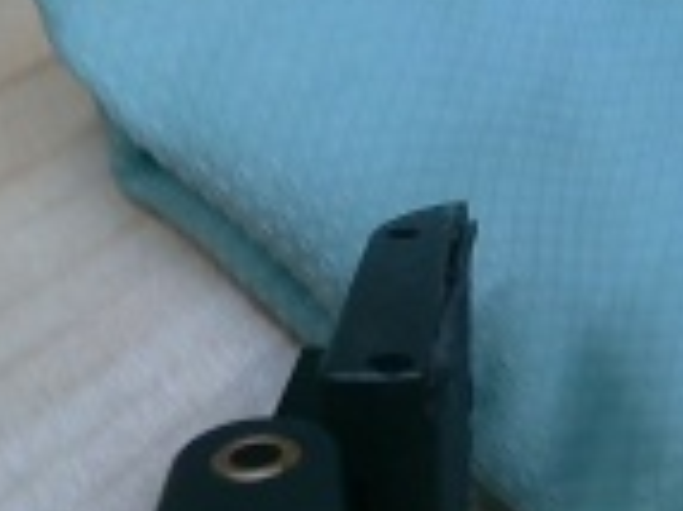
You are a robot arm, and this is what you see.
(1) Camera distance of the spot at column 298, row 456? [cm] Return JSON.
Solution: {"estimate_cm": 6.9}
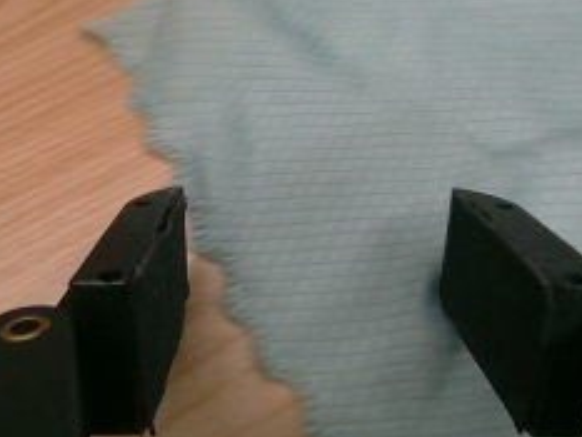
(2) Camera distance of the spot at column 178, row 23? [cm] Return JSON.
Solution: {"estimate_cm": 13.8}
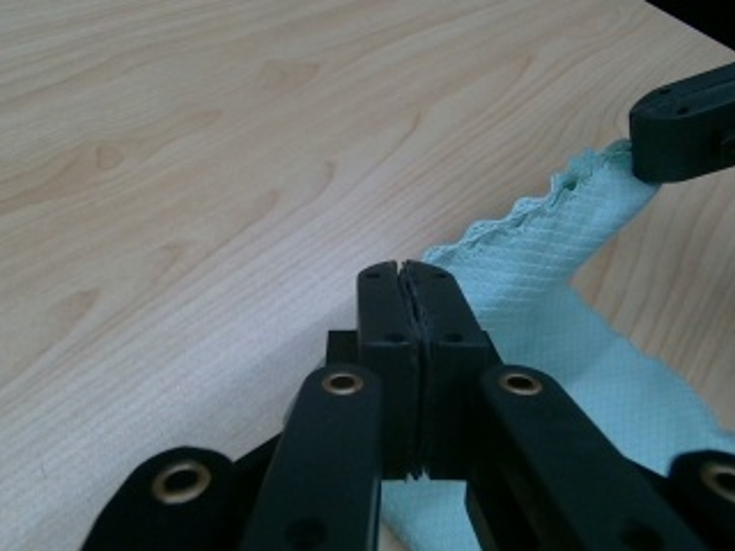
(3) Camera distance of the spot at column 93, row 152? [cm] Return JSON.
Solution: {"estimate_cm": 21.0}
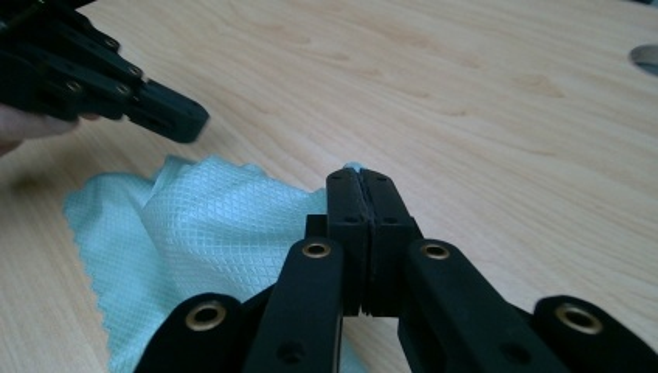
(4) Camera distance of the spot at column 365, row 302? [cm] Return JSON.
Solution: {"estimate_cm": 8.5}
